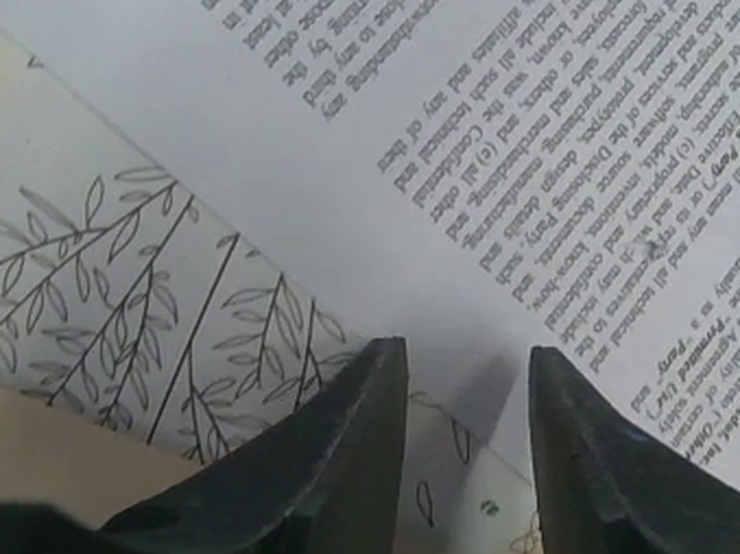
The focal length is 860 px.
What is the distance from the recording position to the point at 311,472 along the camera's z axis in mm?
90

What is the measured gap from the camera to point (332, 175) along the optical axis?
148 mm

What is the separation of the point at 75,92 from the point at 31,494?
0.062 metres

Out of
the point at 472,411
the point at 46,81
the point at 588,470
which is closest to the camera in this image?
the point at 588,470

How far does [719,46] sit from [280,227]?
0.096 metres

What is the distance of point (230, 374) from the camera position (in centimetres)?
14.6

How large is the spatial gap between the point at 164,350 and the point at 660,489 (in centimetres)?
8.8

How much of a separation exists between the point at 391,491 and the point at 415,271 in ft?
0.134

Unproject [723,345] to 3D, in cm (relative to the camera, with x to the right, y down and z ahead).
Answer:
(7.3, 1.4, 17.0)

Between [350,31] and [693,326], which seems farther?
[693,326]

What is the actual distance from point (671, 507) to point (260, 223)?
0.290 ft

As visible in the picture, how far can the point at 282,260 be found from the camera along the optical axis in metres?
0.147

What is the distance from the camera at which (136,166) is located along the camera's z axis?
0.140 meters

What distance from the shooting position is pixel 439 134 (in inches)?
6.00

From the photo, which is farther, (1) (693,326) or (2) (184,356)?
(1) (693,326)

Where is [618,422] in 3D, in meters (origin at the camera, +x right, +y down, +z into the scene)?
(0.030, 0.018, 0.102)

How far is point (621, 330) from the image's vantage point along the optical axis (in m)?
0.164

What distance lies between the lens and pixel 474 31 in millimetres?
153

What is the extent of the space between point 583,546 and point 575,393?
0.123 feet

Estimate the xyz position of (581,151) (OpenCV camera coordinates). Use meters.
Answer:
(0.040, -0.024, 0.160)

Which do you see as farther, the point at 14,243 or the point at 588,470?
the point at 14,243

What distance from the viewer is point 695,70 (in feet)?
0.540

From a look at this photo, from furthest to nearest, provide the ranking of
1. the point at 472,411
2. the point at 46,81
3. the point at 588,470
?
1. the point at 472,411
2. the point at 46,81
3. the point at 588,470
